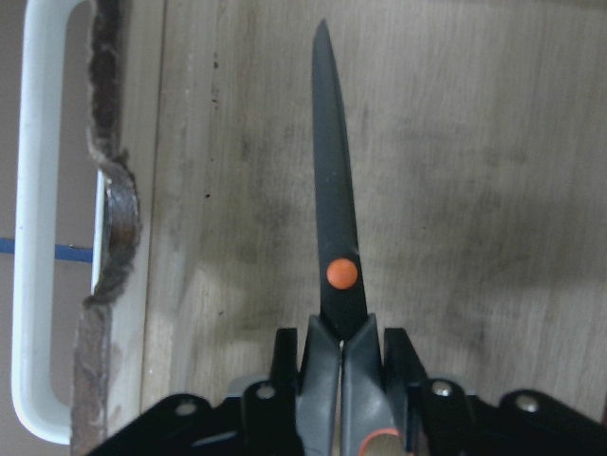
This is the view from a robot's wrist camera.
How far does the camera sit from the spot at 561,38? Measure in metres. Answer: 0.179
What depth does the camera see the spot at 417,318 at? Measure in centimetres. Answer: 18.4
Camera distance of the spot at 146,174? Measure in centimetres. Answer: 13.4
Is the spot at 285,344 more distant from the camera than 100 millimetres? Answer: Yep.
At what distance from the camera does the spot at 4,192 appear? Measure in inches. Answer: 11.5
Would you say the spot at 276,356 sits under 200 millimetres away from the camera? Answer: Yep.
